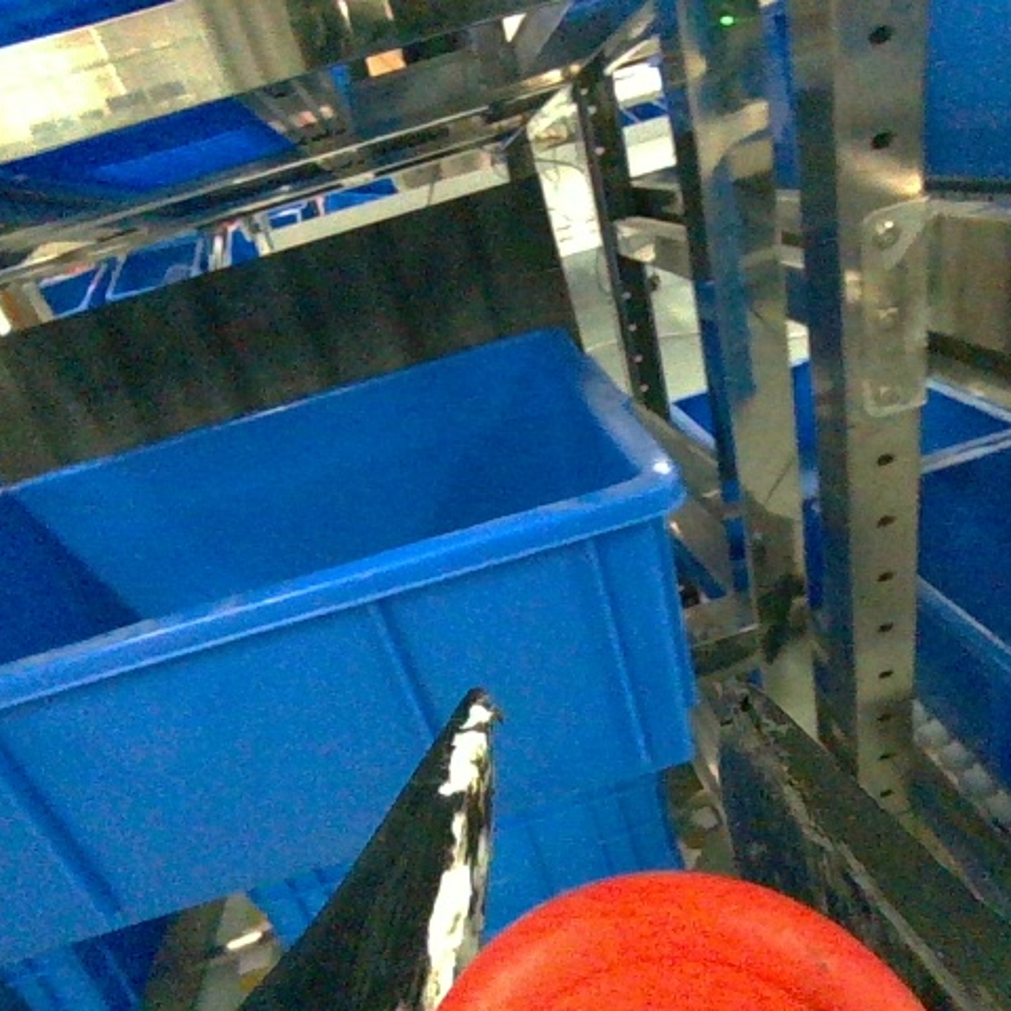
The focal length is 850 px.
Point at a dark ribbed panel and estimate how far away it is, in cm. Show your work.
Position in the image: (266, 338)
Opposite edges: (239, 267), (277, 405)
Size in the image = sqrt((277 - 239)**2 + (405 - 267)**2) = 143 px
Physical size ~ 10.8 cm
Depth = focal length * physical size / size in the image = 850 * 10.8 / 143 = 64.2 cm
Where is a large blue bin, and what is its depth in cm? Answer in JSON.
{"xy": [298, 611], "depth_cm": 36.1}
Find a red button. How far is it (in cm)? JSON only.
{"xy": [687, 948], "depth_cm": 6.7}
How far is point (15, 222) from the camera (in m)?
0.568
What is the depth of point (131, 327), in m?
0.651
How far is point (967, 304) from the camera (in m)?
0.452
